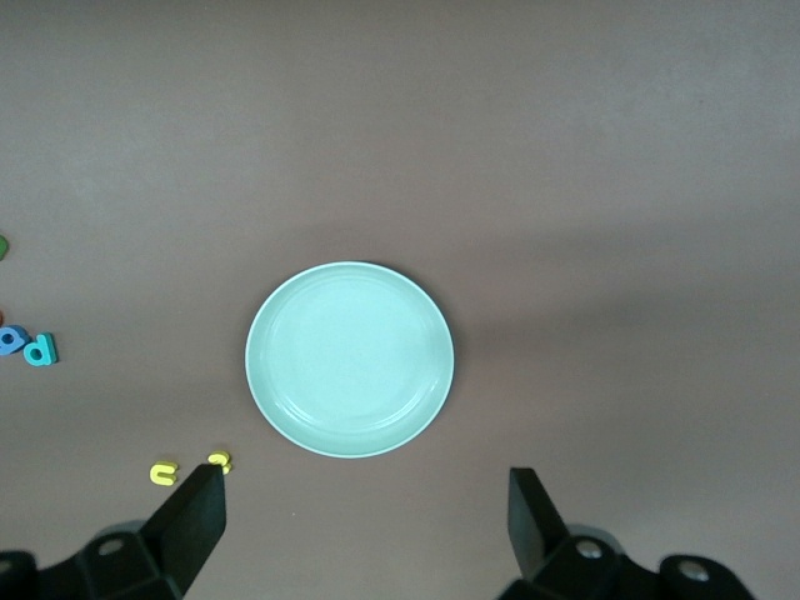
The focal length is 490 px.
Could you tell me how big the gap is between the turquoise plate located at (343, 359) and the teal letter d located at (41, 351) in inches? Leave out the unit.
8
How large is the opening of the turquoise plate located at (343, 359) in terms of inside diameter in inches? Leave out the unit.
7
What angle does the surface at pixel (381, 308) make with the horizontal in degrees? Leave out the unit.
1
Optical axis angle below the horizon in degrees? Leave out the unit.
77
